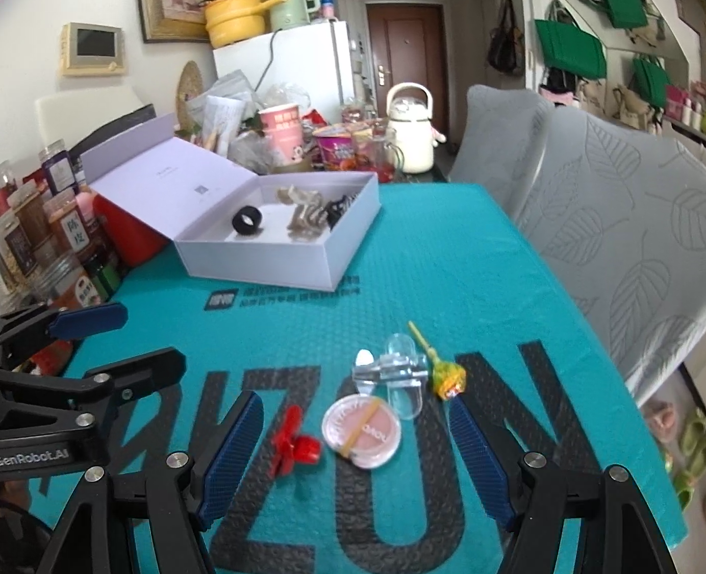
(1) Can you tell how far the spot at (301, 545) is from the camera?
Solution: 14.4 centimeters
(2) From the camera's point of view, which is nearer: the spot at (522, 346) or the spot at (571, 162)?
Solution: the spot at (522, 346)
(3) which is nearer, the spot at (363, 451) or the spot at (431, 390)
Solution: the spot at (363, 451)
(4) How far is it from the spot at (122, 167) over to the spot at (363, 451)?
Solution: 55.9 centimeters
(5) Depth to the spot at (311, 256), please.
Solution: 31.9 centimeters
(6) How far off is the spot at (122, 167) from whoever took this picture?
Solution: 40.5 centimeters
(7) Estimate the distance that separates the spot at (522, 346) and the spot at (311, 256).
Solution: 22.1 centimeters
